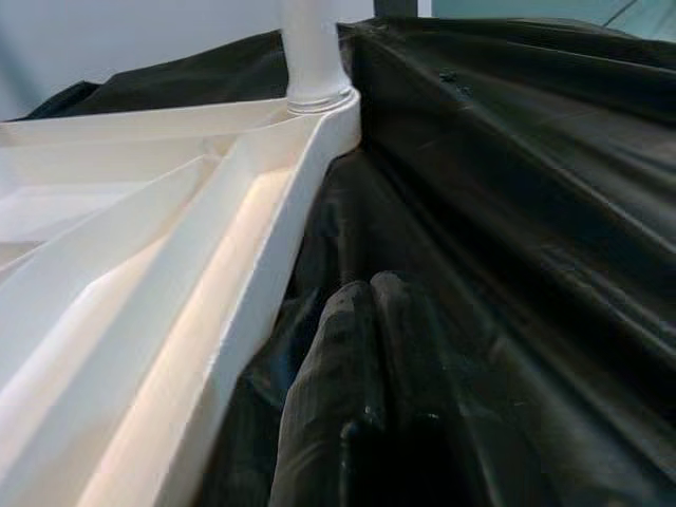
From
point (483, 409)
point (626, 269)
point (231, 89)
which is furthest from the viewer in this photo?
point (231, 89)

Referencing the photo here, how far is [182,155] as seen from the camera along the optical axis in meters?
0.282

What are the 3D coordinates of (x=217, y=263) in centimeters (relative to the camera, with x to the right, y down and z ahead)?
(-5.5, 0.6, 19.5)

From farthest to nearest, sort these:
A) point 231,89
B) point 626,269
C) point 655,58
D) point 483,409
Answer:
point 231,89, point 655,58, point 626,269, point 483,409

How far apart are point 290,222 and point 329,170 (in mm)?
81

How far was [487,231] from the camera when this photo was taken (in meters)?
0.177

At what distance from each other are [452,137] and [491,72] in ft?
0.335

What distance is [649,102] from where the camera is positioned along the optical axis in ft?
0.798

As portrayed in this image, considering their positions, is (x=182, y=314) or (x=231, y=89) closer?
(x=182, y=314)

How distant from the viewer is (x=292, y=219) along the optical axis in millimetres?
200

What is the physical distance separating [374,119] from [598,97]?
139 mm

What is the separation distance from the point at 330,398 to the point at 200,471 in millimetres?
72

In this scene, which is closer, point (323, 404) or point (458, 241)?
point (323, 404)

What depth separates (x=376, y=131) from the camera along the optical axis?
29.2 cm

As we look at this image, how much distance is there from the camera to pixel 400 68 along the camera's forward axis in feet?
1.013

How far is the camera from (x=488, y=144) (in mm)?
222

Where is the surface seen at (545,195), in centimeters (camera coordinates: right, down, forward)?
(8.9, -2.3, 18.4)

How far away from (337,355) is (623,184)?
181mm

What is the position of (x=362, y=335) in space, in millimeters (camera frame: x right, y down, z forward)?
(4, 14, 69)

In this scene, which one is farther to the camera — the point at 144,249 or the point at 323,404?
the point at 144,249

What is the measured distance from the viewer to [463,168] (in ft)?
0.710

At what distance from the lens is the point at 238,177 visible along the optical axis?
0.246 meters

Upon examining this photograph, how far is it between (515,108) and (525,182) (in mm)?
83
